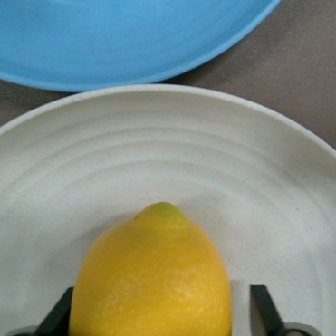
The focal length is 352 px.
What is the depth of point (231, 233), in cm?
16.0
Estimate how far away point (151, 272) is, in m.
0.115
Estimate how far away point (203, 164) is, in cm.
15.1
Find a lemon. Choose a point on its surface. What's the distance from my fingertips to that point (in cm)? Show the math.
Where the fingertips would meet: pixel (167, 297), depth ≈ 16.4 cm
Lemon: pixel (152, 303), depth ≈ 11.1 cm
Ahead = object depth - fingertip depth = 11.1 - 16.4 = -5.3 cm
Right of the fingertips ≈ -0.1 cm
Down from the fingertips ≈ -1.7 cm
Total distance = √(ahead² + right² + down²) = √((-5.3)² + (-0.1)² + (-1.7)²) = 5.6 cm
